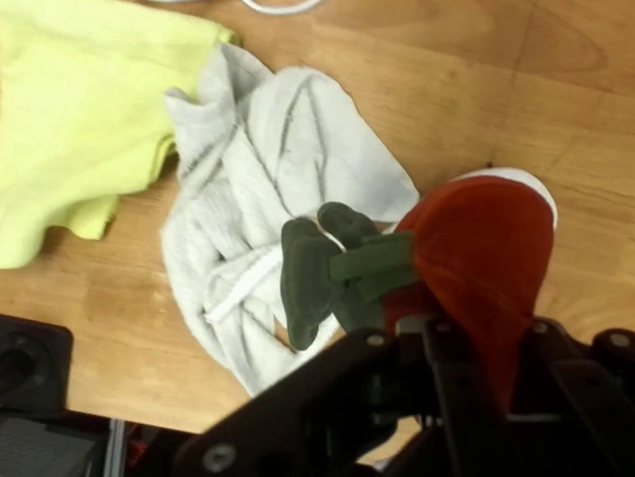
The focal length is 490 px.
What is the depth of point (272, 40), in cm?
38.6
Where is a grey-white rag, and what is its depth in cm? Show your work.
Location: (261, 185)
Opposite edges: (168, 279), (365, 122)
Span in pixels = √((365 - 168)² + (279 - 122)²) = 252 px
Real span ≈ 20.4 cm
Distance from the camera = focal length × real span / span in pixels = 490 × 20.4 / 252 = 39.7 cm
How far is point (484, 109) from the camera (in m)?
0.399
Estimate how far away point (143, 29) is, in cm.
36.5
